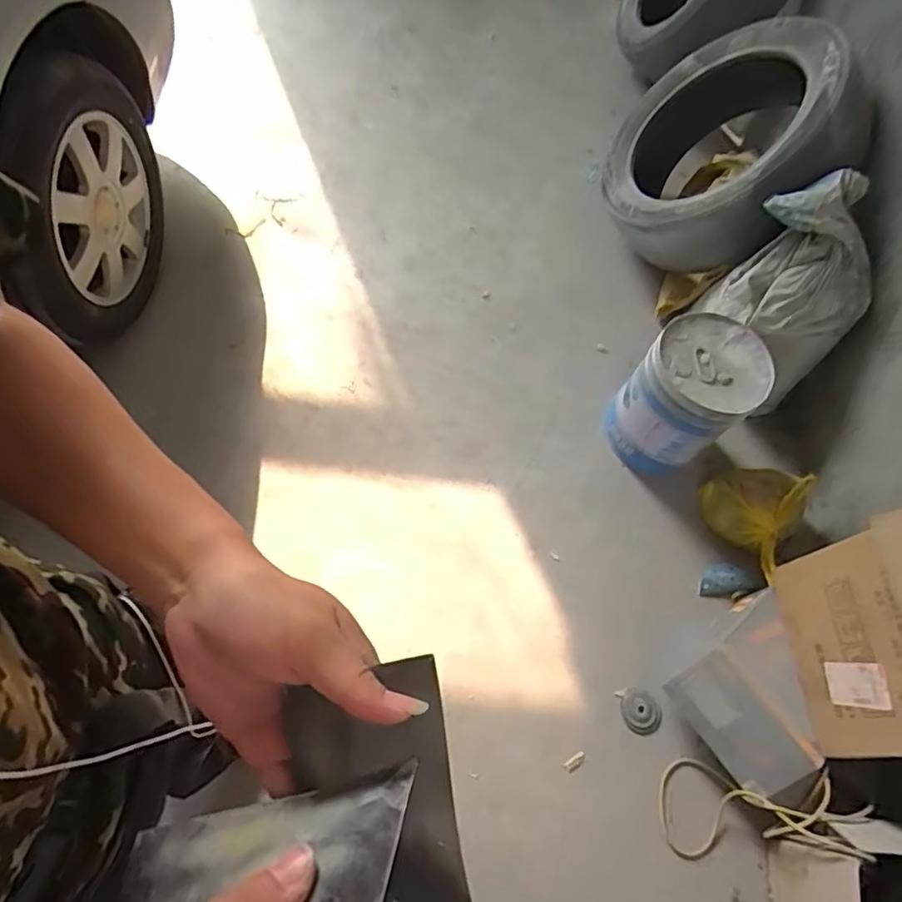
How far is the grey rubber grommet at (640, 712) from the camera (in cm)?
128.7
